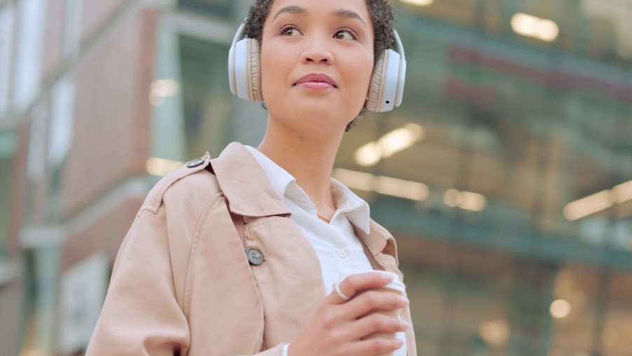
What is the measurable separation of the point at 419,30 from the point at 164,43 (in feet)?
15.3

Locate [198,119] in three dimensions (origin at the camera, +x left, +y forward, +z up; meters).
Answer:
(1.83, 16.28, 0.91)

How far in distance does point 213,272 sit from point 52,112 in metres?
19.5

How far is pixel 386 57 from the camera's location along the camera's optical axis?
2.03 m

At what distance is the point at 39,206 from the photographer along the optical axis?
20453 mm

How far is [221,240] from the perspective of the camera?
5.52 ft

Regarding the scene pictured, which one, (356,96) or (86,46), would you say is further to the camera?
(86,46)

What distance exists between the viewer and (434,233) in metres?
18.3

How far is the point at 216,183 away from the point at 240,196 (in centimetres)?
6

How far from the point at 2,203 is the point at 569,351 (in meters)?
12.3

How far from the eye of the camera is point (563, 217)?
19.8m

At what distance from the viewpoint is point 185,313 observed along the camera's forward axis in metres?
1.63

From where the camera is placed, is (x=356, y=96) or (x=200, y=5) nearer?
(x=356, y=96)

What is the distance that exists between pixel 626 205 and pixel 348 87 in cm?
1973

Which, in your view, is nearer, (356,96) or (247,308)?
(247,308)

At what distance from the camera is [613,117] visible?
20.9 m

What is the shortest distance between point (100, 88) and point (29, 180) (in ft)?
14.1

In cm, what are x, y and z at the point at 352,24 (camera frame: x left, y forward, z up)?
(-7, 194, 29)

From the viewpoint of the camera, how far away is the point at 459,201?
18.6 metres

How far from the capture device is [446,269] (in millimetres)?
18487

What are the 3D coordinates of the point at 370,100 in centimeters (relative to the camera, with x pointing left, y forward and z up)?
(-11, 201, 15)

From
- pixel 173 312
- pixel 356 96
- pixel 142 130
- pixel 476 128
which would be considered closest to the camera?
pixel 173 312

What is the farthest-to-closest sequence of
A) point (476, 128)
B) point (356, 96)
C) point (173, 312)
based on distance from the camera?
1. point (476, 128)
2. point (356, 96)
3. point (173, 312)
